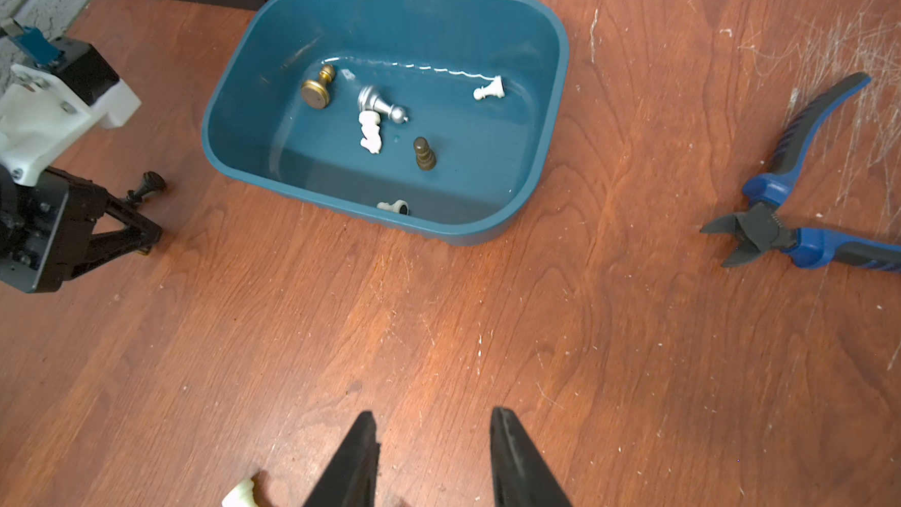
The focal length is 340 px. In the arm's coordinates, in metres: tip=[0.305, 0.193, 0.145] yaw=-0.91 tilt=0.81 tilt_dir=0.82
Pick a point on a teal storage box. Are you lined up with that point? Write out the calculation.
Teal storage box: at (562, 57)
Spot straight below the gripper: (475, 394)
Gap right in the picture ≈ 0.062 m
Gap up in the picture ≈ 0.180 m
Picture right, in the arm's axes = (cos(yaw), sin(yaw)) = (cos(-0.91), sin(-0.91)) = (0.614, -0.790)
Picture up, in the arm's axes = (-sin(yaw), cos(yaw)) = (0.790, 0.614)
Move = gap right × picture right + gap up × picture up = 0.062 × (0.614, -0.790) + 0.180 × (0.790, 0.614) = (0.180, 0.062) m
Goal = tip + move = (0.305, 0.193) + (0.180, 0.062) = (0.485, 0.255) m
Length of the move = √(0.180² + 0.062²) = 0.190 m
Lined up (within 0.02 m)? 0.190 ≥ 0.02, so no
